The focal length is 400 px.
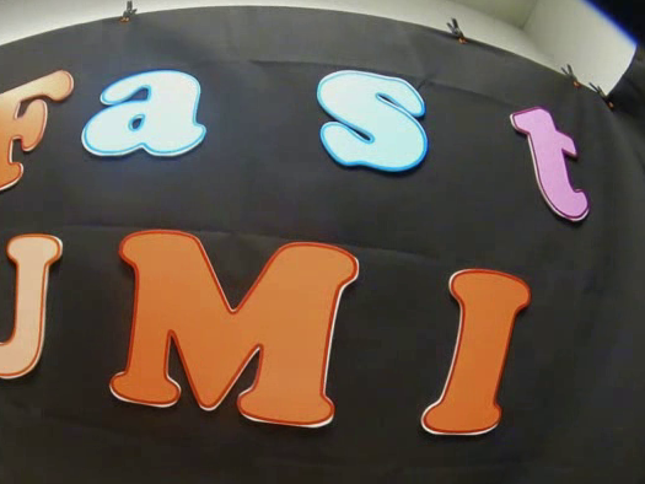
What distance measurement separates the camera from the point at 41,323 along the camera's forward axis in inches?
20.60

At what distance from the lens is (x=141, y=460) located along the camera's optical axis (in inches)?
18.95

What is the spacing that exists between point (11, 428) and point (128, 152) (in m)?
0.627

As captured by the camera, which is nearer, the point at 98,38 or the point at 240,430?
the point at 240,430

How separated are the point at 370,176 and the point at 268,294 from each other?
10.95 inches

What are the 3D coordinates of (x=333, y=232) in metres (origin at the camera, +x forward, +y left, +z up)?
(0.613, -0.018, 0.016)

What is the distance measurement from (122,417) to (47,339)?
0.205 metres

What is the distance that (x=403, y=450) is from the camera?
1.755ft

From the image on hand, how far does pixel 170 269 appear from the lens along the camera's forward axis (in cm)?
56.8

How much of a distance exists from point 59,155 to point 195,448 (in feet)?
2.155

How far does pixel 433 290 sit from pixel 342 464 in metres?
0.332

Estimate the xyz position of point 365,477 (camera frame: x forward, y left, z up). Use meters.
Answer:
(0.517, -0.102, -0.394)

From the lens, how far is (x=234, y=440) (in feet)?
1.674

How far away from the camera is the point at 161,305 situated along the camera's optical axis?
0.551 metres

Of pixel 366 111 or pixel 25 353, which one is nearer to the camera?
pixel 25 353

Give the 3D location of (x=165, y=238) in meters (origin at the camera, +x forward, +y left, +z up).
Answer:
(0.582, 0.243, 0.010)

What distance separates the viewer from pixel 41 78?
67.5cm

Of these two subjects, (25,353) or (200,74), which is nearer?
(25,353)

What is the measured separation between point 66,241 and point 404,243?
56.2 cm

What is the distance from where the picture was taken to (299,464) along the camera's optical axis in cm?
51.0

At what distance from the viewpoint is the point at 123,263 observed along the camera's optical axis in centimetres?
56.9
